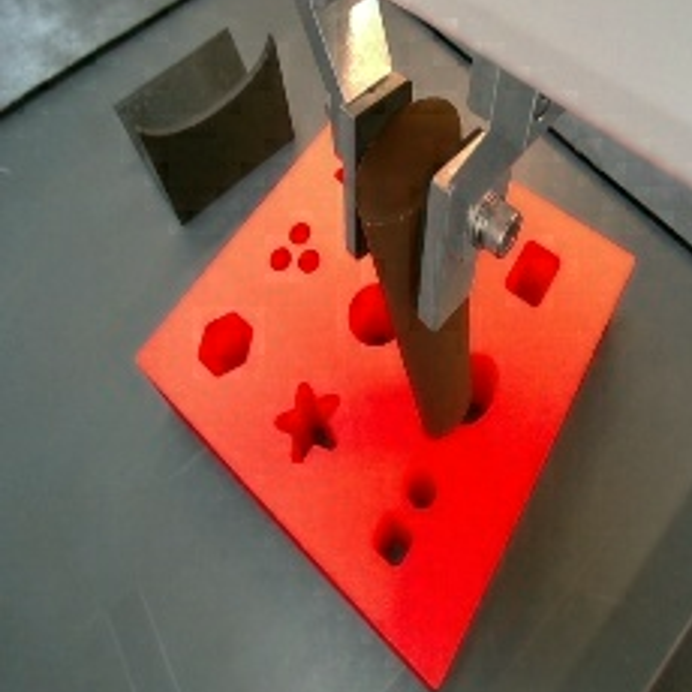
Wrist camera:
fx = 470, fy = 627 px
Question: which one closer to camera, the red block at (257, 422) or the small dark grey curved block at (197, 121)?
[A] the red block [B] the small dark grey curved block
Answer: A

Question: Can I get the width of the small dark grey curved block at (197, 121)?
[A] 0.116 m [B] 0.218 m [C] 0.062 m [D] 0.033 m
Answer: A

